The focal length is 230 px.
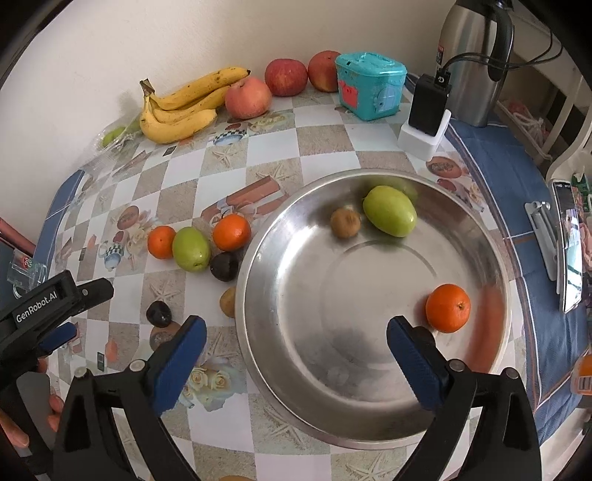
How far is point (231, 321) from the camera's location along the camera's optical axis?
0.630 ft

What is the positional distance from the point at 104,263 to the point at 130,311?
0.110 metres

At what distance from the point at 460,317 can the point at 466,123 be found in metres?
0.329

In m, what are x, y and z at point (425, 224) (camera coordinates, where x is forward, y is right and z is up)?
(0.193, 0.126, 0.029)

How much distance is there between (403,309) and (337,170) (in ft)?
0.520

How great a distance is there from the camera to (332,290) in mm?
189

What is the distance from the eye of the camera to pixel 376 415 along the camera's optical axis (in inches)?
5.37

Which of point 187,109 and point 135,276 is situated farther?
point 187,109

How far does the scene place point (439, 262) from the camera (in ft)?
0.592

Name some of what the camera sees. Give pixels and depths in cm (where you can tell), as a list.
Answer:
- charger (429, 107): 17.3 cm
- small brown fruit (228, 301): 17.9 cm
- thermos (470, 86)
- steel bowl (281, 369): 15.6 cm
- orange (448, 308): 13.8 cm
- green fruit (388, 209): 17.3 cm

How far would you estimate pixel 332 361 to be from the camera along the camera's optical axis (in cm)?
16.6

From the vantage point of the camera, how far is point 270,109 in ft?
1.013

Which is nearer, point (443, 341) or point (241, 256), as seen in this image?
point (443, 341)

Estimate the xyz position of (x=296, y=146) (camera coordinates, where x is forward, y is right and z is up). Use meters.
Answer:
(0.259, 0.002, 0.133)

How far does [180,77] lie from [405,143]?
436mm

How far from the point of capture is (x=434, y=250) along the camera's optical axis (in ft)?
0.608

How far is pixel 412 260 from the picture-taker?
0.187 meters
